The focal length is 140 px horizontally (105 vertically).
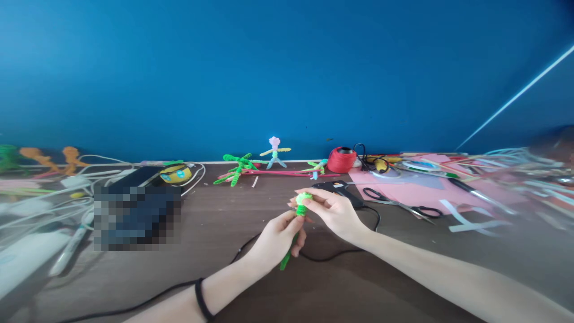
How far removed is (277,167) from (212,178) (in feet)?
0.654

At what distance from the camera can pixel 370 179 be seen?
40.8 centimetres

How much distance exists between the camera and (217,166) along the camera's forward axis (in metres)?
0.470

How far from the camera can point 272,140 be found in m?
0.414

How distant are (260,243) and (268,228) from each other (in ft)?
0.087

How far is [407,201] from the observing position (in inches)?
13.11

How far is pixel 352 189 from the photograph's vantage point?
378 millimetres

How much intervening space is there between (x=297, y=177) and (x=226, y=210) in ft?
0.695

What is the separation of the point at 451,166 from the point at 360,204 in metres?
0.388

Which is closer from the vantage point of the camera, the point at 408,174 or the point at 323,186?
the point at 323,186

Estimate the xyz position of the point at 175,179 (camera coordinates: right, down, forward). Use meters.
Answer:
(-0.272, 0.057, 0.366)

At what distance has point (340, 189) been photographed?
0.351m

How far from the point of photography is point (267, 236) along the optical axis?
8.24 inches

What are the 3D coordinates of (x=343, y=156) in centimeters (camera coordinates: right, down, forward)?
(17.0, -2.3, 39.3)

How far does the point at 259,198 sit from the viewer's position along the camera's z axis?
1.145ft

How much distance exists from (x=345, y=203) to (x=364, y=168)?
275mm

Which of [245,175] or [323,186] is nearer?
[323,186]

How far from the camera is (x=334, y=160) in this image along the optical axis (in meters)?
0.419

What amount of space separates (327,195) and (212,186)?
29.8cm

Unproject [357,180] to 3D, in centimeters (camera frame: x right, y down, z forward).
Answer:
(21.5, 6.7, 40.4)
